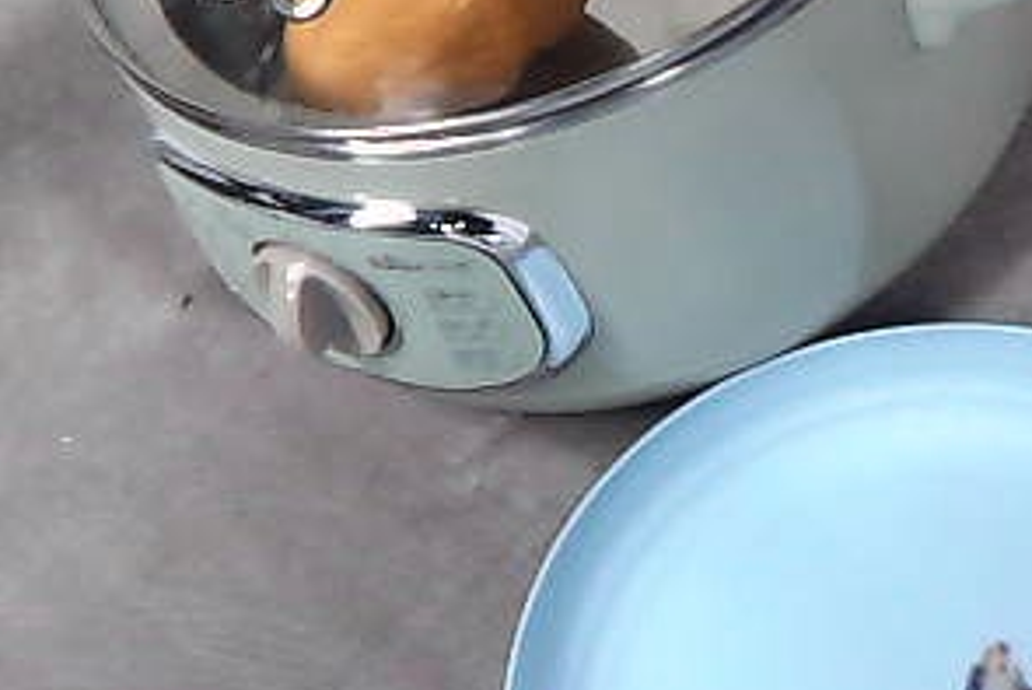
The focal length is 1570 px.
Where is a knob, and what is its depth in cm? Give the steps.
Pixel: (323, 309)
Endpoints: (256, 276), (390, 343)
Span in pixels = √((390 - 256)² + (343 - 276)²) = 150 px
Actual span ≈ 3.8 cm
Distance from the camera = focal length × actual span / span in pixels = 1570 × 3.8 / 150 = 39.8 cm
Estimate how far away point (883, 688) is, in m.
0.380
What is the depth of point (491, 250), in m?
0.354
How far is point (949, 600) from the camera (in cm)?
38.5
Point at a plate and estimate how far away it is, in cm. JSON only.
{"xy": [757, 618], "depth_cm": 39.9}
